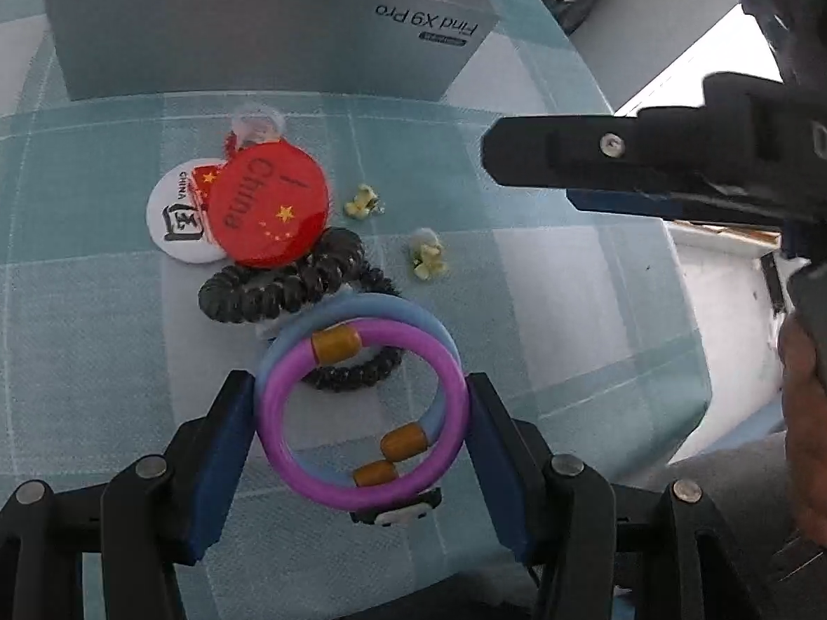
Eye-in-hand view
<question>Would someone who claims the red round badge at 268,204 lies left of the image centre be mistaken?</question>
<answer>No</answer>
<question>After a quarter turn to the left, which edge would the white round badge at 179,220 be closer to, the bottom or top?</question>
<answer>Bottom</answer>
